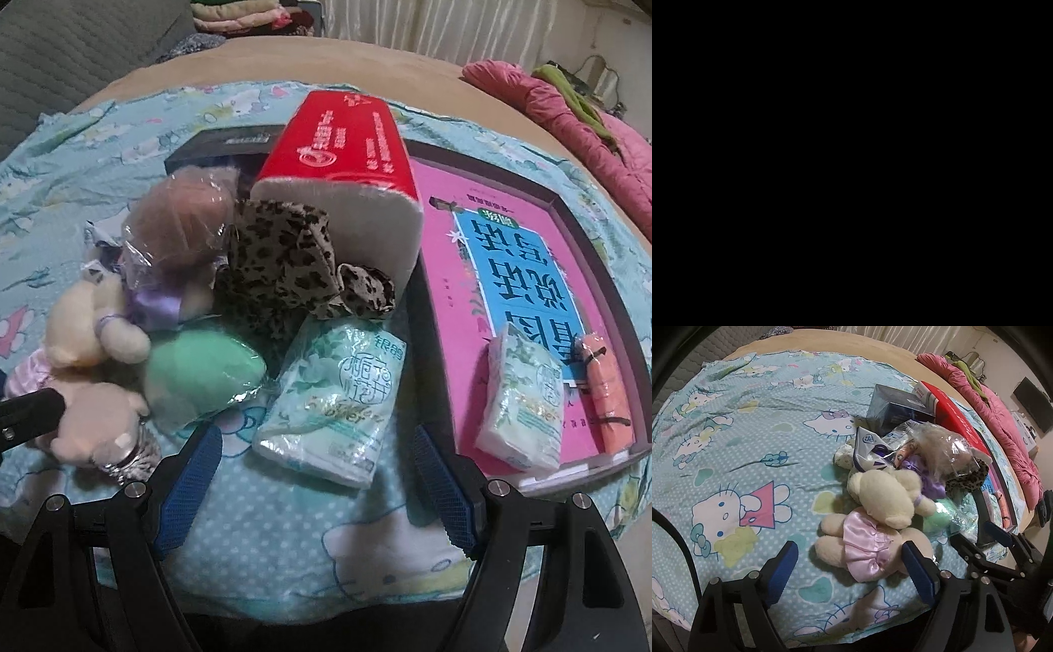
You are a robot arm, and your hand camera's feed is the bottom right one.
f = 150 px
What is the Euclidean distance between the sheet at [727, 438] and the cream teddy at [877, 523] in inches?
8.3

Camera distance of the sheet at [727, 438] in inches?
5.5

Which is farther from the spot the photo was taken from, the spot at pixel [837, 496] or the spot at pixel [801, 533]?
spot at pixel [837, 496]

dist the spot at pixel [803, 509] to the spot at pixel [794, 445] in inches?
3.1

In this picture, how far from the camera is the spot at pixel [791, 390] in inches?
8.1

